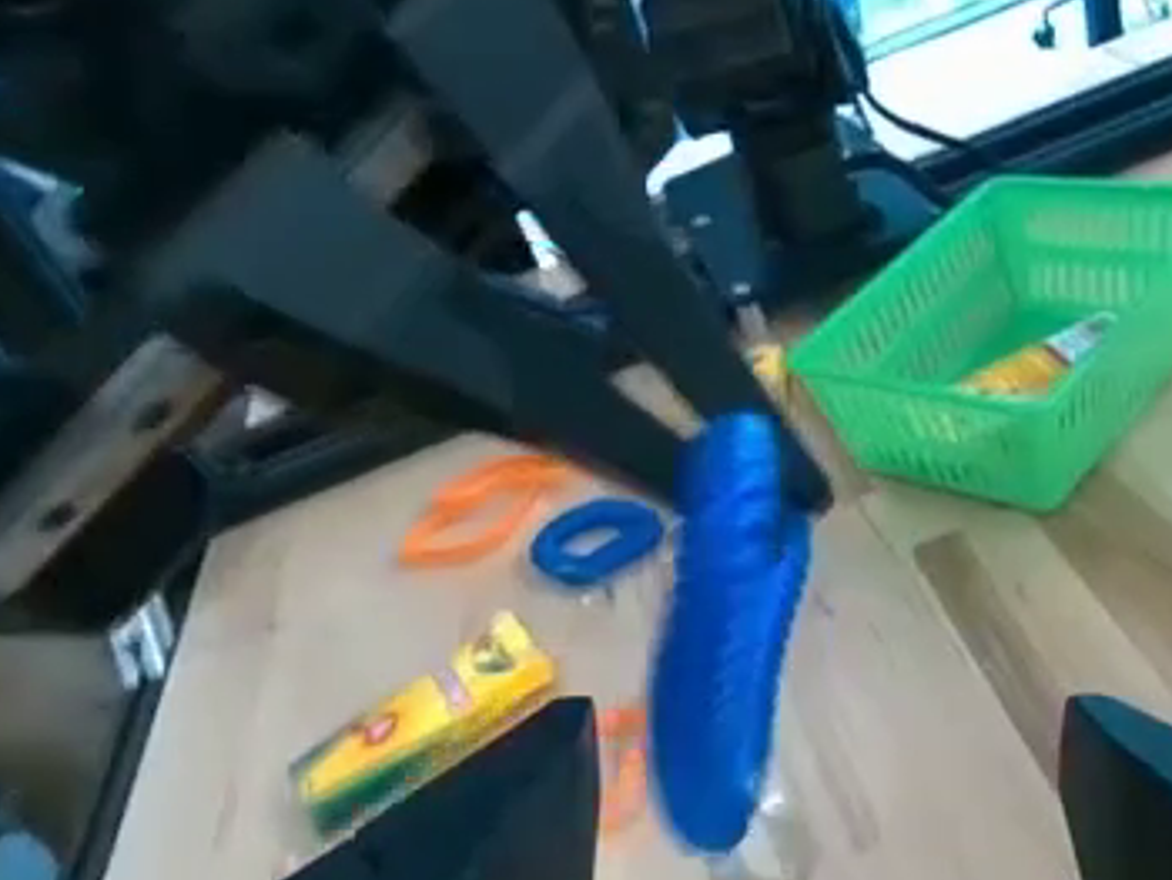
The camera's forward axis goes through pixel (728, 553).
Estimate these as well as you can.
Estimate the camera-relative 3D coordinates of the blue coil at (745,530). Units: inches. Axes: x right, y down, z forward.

(0.0, -0.1, 4.6)

